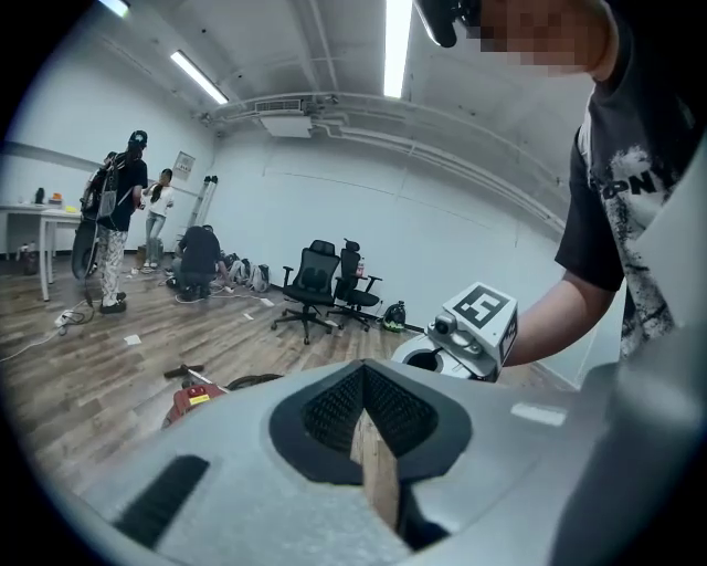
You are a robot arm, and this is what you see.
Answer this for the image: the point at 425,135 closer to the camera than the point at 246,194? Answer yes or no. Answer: yes
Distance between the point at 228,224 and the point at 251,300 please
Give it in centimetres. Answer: Close to 198 cm.
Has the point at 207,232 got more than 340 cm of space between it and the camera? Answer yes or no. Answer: no
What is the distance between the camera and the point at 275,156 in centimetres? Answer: The point at 275,156 sits about 269 cm away.
